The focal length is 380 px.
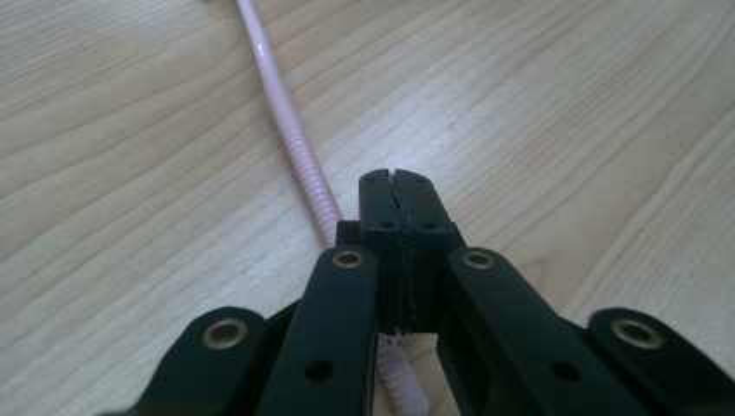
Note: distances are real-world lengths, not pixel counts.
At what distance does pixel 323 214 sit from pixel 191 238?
0.129ft

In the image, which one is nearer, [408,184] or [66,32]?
[408,184]

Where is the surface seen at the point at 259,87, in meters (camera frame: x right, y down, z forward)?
(-0.038, -0.042, 0.132)

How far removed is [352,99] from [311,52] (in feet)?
0.08

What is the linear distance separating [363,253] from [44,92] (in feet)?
0.41

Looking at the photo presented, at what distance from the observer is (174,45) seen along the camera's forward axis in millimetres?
134

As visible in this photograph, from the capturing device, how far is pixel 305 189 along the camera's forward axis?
0.12m

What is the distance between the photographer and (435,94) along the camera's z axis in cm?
13.9

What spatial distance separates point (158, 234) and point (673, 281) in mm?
162

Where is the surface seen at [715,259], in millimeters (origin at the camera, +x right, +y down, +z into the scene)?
(117, 17, 125)

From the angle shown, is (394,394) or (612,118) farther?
(612,118)

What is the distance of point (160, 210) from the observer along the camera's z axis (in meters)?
0.11

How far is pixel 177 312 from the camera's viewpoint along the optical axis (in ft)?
0.34

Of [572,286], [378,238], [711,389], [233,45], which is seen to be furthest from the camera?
[233,45]

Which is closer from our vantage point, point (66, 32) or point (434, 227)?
point (434, 227)

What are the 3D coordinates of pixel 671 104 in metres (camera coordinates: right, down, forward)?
(0.122, -0.041, 0.149)

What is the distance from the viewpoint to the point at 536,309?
0.06m

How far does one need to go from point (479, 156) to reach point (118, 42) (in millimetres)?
134

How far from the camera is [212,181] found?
0.386 ft

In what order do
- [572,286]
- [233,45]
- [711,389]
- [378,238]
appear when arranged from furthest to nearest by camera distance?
[233,45] → [572,286] → [378,238] → [711,389]

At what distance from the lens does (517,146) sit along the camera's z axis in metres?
0.13

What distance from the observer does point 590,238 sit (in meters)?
0.12

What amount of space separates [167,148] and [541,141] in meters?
0.13
